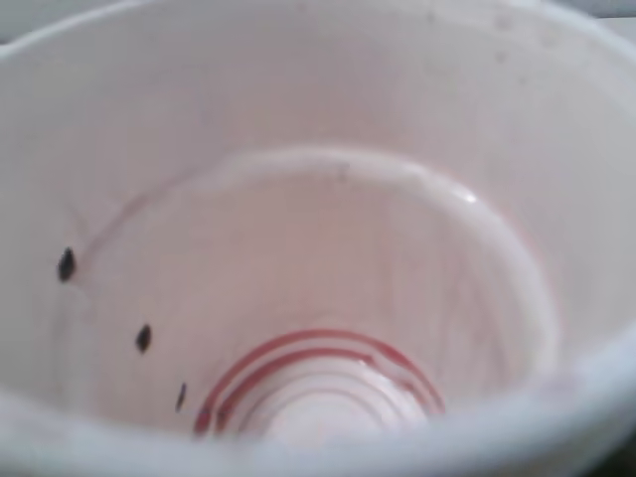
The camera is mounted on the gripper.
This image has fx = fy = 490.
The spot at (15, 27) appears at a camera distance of 30.1 centimeters.
